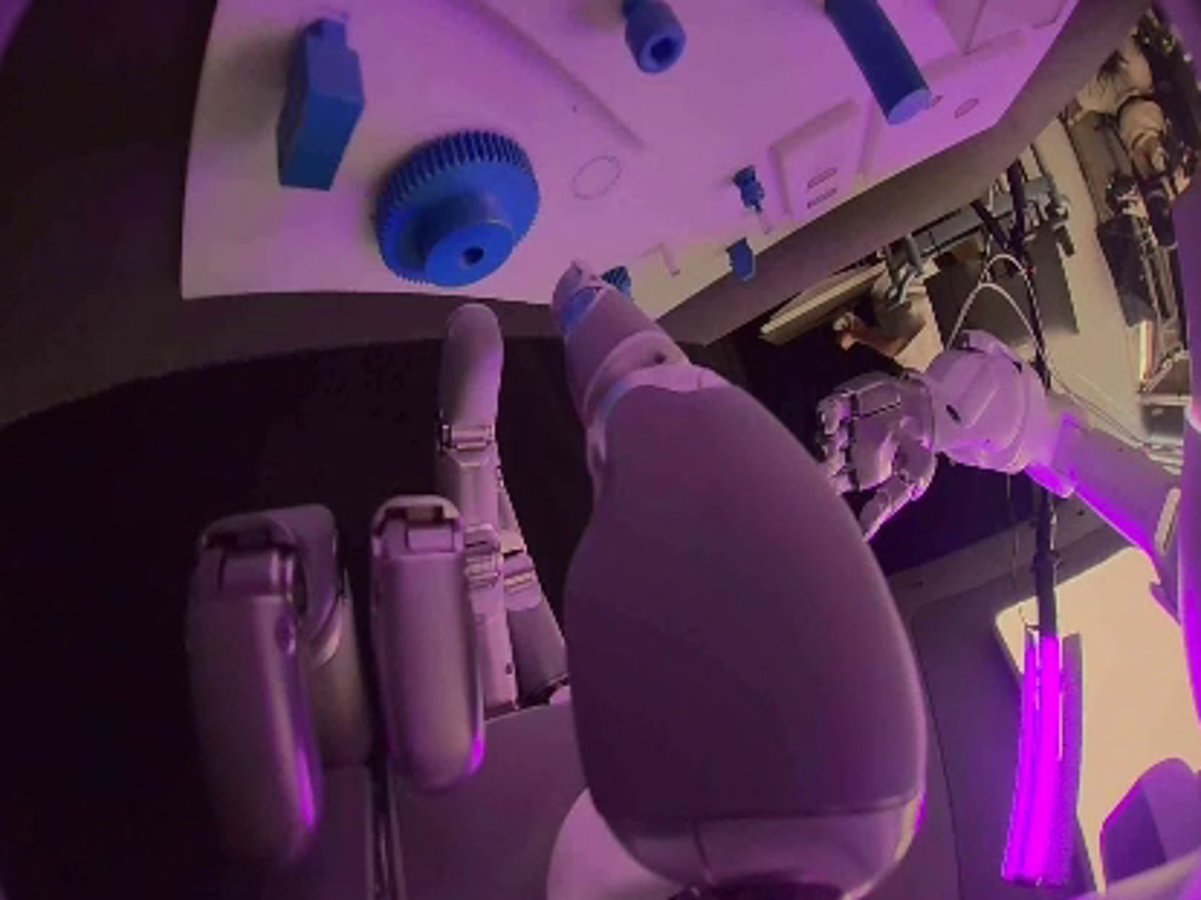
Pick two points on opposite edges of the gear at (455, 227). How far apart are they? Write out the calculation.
Physical size ~ 4.7 cm
Edge pixels: (455, 134), (455, 287)
Apparent size = 287 - 134 = 153 px
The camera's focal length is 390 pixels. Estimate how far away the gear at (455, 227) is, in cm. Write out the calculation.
Depth = focal length * physical size / apparent size = 390 * 4.7 / 153 = 12.0 cm
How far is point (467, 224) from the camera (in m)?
0.117
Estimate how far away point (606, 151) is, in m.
0.142
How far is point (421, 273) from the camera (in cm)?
13.7
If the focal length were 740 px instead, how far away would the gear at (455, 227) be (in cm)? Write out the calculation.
Depth = focal length * physical size / apparent size = 740 * 4.7 / 153 = 22.7 cm
